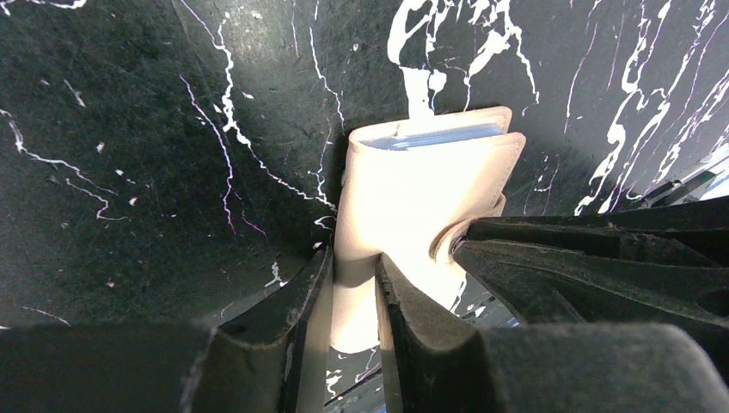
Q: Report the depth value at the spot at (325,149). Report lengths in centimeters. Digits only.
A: 11.9
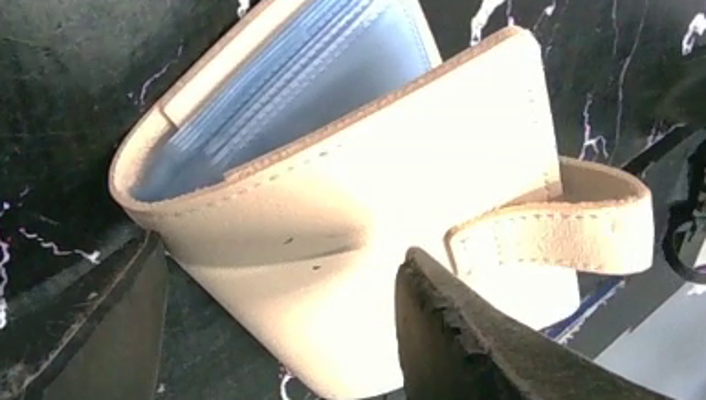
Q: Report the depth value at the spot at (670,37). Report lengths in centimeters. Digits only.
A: 30.1
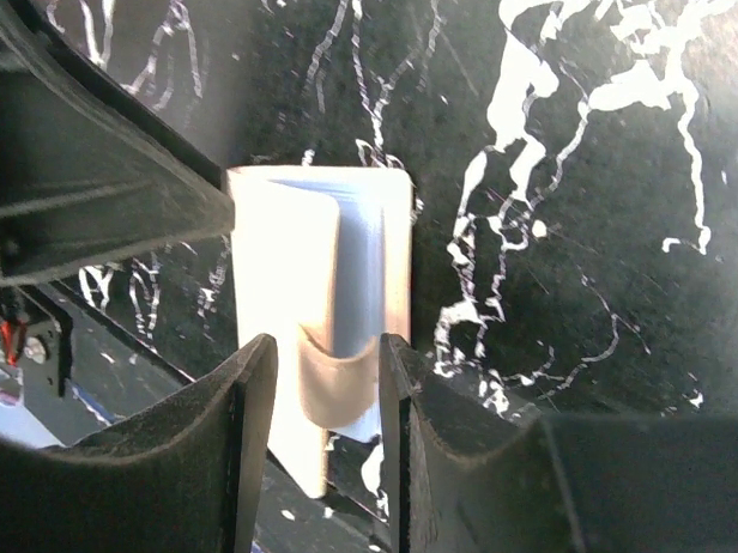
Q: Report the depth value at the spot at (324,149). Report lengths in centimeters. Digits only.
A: 19.5
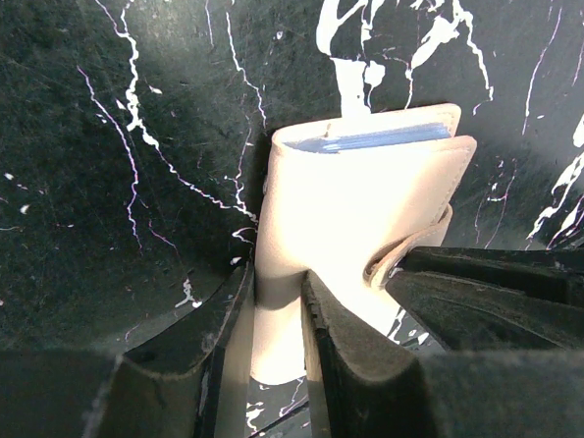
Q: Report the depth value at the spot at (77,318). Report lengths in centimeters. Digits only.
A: 12.3
